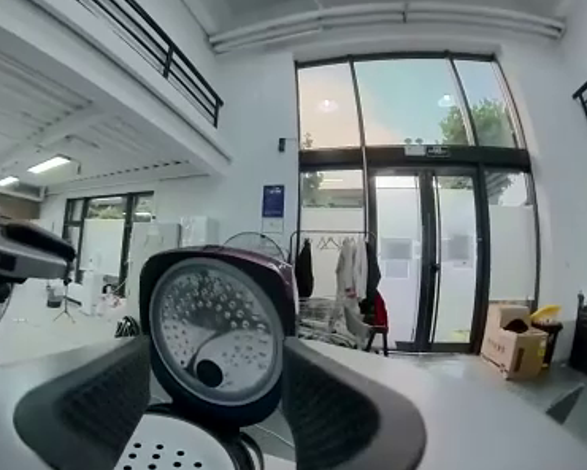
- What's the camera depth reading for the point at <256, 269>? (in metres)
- 0.30 m.
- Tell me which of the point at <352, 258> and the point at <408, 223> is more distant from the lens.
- The point at <408, 223>.
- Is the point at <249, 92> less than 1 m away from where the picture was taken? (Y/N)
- N.
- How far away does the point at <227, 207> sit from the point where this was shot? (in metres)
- 3.36 m.
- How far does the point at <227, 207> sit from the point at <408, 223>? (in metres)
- 2.49 m.
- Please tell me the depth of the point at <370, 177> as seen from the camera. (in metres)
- 3.37 m.
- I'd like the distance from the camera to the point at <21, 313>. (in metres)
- 2.35 m.
